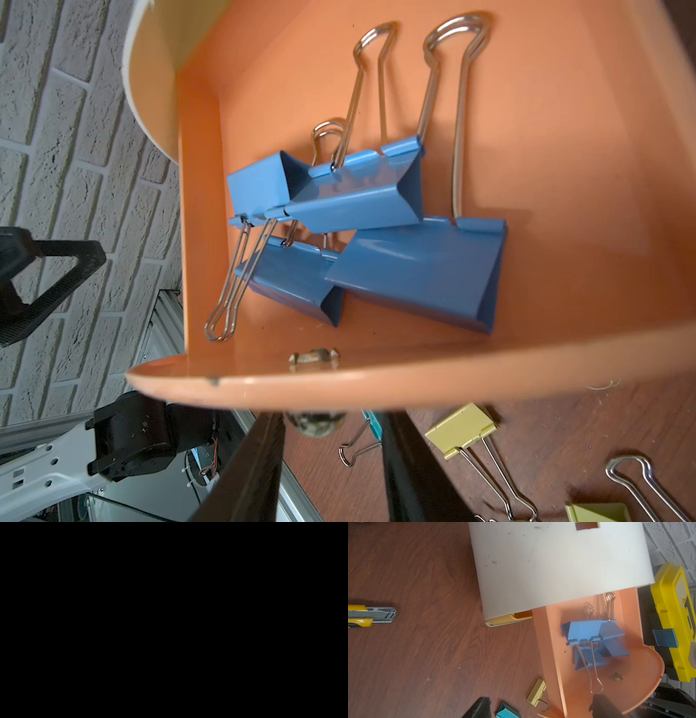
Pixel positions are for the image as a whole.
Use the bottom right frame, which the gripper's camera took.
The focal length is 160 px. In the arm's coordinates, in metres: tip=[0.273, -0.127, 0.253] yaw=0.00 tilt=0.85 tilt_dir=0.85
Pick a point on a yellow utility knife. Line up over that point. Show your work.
Yellow utility knife: at (355, 615)
Going straight down, the gripper lands at: (462, 655)
Error right in the image ≈ -0.133 m
Error up in the image ≈ 0.059 m
Image right, in the arm's axes = (cos(yaw), sin(yaw)) = (cos(0.00), sin(0.00)) = (1.000, 0.000)
Image up, in the arm's axes = (-sin(yaw), cos(yaw)) = (0.000, 1.000)
Move = error right · image right + error up · image up = -0.133 · (1.000, 0.000) + 0.059 · (0.000, 1.000) = (-0.133, 0.059) m
Target = tip + move = (0.273, -0.127) + (-0.133, 0.059) = (0.140, -0.068) m
Length of the move = √((-0.133)² + 0.059²) = 0.145 m
Already lined up (within 0.02 m)? 0.145 ≥ 0.02, so no
